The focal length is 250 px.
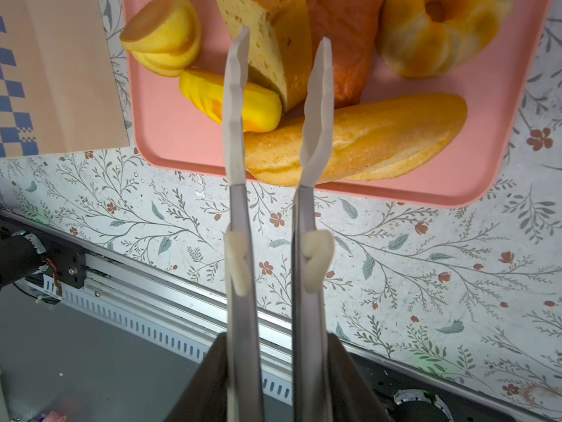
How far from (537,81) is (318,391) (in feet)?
0.923

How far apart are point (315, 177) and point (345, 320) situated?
26.1 centimetres

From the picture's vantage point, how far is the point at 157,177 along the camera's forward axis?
0.321m

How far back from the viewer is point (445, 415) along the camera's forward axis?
292mm

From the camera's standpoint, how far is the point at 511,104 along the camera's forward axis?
0.670ft

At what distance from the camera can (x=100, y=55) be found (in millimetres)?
281

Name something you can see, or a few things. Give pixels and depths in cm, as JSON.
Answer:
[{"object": "slice", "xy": [263, 29], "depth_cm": 15.4}, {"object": "long loaf", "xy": [380, 138], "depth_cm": 19.0}]

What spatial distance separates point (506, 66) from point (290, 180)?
0.198 m

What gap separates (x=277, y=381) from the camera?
0.361 metres

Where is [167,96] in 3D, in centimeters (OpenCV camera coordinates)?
(-13.2, -12.4, 28.4)

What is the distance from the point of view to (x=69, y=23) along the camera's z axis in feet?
0.808

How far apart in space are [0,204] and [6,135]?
327 mm

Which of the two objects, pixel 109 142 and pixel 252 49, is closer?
pixel 252 49

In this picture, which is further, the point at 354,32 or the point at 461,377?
the point at 461,377

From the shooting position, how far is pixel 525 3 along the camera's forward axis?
0.191m

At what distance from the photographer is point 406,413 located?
0.950 feet

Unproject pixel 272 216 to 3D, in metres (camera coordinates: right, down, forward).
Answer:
(-0.011, 0.006, 0.296)

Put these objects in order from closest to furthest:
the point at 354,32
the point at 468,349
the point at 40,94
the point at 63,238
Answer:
the point at 354,32, the point at 40,94, the point at 468,349, the point at 63,238
